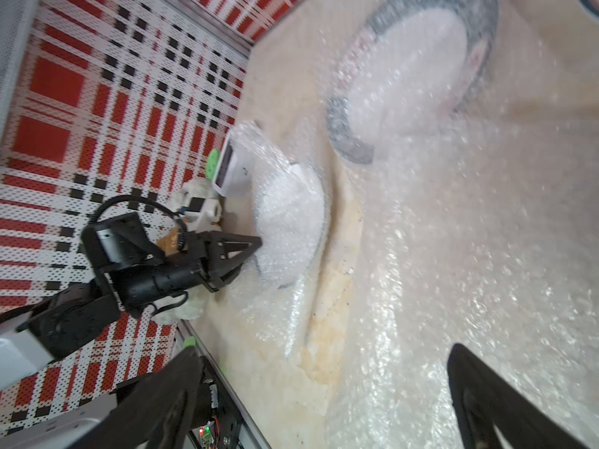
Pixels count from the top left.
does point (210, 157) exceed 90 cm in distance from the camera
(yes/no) no
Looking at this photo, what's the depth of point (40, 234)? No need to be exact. From where the picture was taken, point (40, 234) is about 56 cm away.
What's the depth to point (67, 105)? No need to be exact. Along the camera's viewing axis, point (67, 105) is 57 cm out.
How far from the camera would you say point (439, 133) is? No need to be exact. In this image, the depth of point (439, 133) is roughly 23 cm.
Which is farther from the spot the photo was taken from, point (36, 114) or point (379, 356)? In terms of distance to the camera, between point (36, 114) and point (379, 356) the larger belongs to point (36, 114).
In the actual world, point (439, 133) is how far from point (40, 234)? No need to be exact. From point (439, 133) to point (40, 234) it is 76 cm.
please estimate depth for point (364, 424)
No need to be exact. Point (364, 424) is at a depth of 24 cm.
